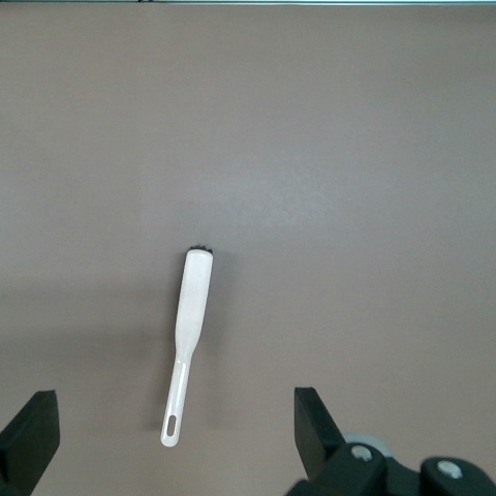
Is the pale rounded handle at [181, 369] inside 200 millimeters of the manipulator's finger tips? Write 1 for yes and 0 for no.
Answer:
0
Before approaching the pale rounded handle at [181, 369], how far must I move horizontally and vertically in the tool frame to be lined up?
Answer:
left by 18 millimeters, down by 168 millimeters
